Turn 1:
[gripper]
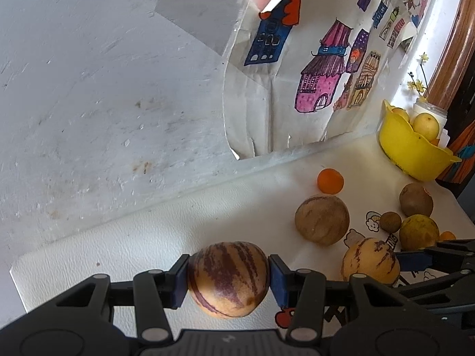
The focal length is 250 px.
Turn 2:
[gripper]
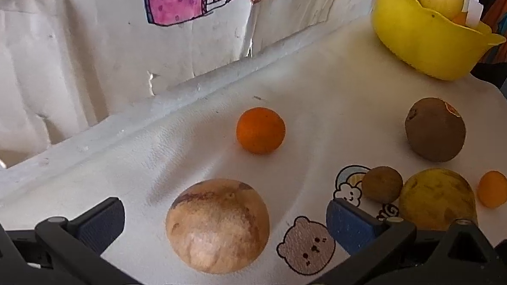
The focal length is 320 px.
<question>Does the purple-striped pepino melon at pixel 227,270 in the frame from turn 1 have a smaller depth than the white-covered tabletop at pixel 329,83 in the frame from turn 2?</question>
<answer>Yes</answer>
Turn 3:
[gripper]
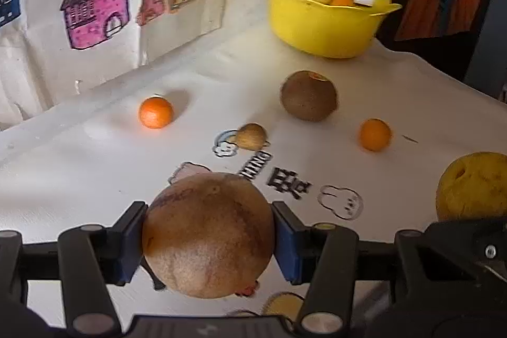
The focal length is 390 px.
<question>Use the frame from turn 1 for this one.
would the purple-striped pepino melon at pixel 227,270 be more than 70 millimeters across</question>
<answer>No</answer>
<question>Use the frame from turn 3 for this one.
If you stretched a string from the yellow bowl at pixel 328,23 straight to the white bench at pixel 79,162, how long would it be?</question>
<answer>365 millimeters</answer>
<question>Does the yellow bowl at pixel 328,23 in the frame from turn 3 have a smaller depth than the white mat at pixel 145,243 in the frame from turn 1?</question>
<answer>No</answer>
